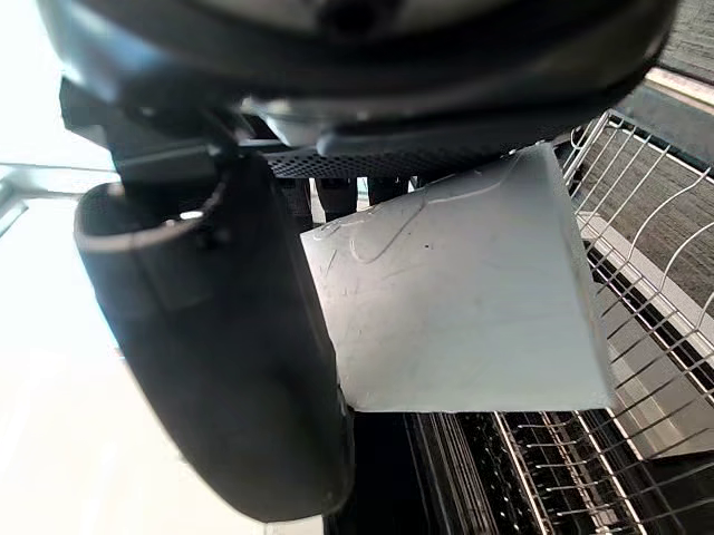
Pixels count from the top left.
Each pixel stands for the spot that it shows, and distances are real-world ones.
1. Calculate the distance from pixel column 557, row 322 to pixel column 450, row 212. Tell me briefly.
Approximately 0.033 m.
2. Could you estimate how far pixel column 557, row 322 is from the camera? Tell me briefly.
Approximately 0.071 m.
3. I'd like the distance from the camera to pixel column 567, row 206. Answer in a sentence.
Pixel column 567, row 206 sits about 0.069 m away.
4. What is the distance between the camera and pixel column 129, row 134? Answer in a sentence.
It's roughly 0.047 m from the lens.
